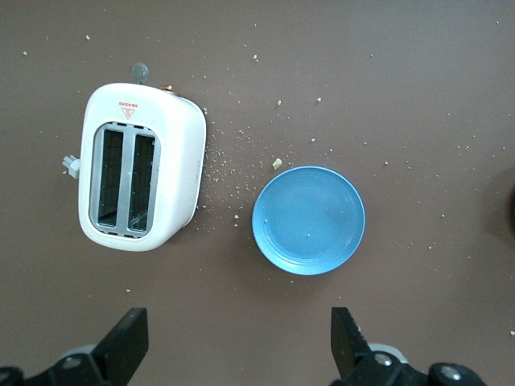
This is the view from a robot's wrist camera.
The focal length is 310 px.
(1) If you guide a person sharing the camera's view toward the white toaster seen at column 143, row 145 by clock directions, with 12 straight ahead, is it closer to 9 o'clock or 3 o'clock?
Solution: 9 o'clock
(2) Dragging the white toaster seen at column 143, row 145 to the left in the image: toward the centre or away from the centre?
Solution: away from the centre
